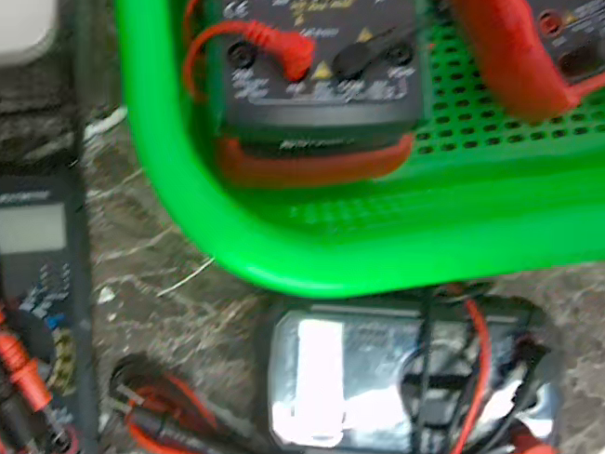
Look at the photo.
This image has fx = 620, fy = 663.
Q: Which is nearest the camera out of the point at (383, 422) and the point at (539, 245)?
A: The point at (539, 245).
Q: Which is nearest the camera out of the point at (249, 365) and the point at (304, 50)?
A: The point at (304, 50).
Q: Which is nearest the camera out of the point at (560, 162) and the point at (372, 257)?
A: The point at (372, 257).
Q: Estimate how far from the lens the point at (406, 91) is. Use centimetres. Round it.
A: 23 centimeters.
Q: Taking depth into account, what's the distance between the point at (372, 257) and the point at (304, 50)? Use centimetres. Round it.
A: 7 centimeters.
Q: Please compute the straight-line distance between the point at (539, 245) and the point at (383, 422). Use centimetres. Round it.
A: 9 centimeters.
